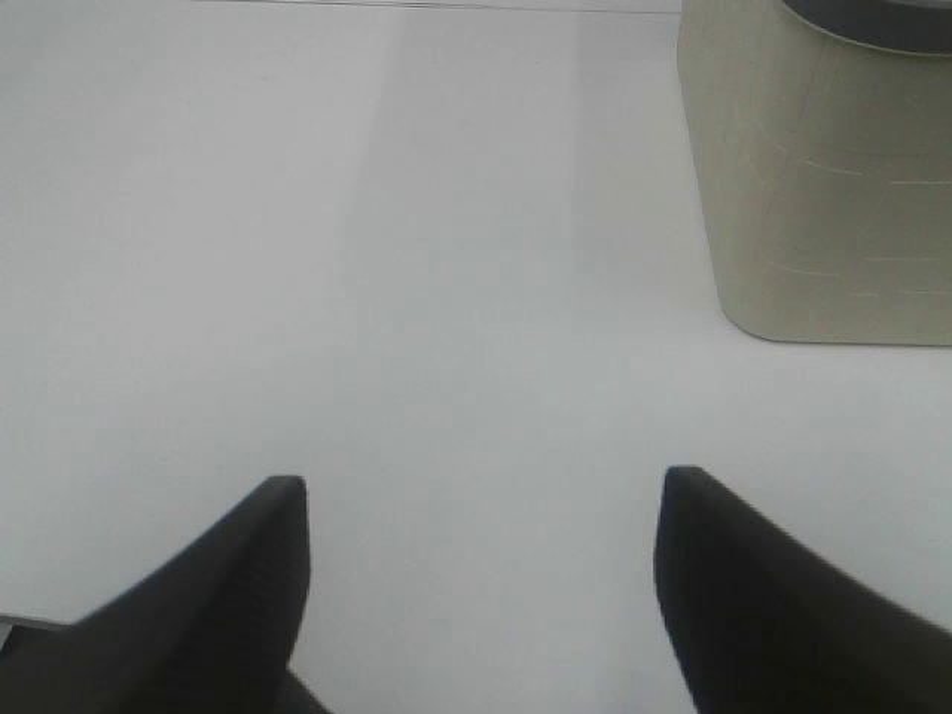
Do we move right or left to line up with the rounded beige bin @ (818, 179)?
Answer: right
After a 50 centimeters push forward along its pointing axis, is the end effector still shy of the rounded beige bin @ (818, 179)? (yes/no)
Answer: no
